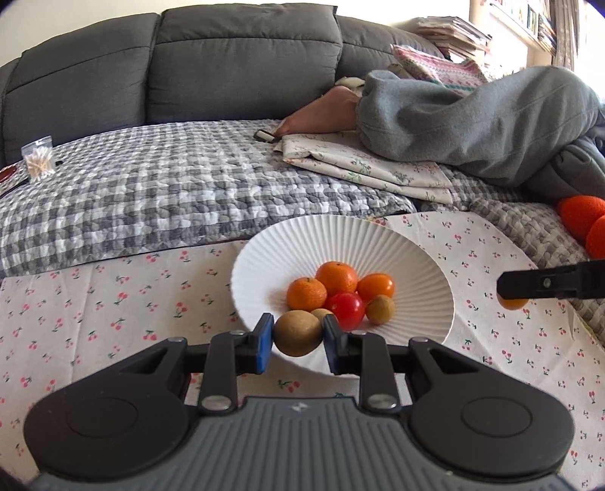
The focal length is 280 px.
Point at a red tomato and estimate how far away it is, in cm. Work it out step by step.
Pixel: (347, 307)
Opposite edges: (335, 293), (359, 323)
Size in pixels = √((359 - 335)² + (323 - 293)²) = 38 px
Physical size ≈ 3.5 cm
Depth = focal length · physical size / size in pixels = 280 · 3.5 / 38 = 25.8 cm
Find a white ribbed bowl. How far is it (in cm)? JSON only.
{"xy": [290, 249], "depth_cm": 30.7}
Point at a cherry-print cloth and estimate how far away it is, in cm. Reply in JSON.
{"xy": [70, 323], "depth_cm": 22.2}
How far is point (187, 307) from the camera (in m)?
0.262
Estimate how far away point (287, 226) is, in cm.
31.9
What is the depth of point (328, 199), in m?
0.389
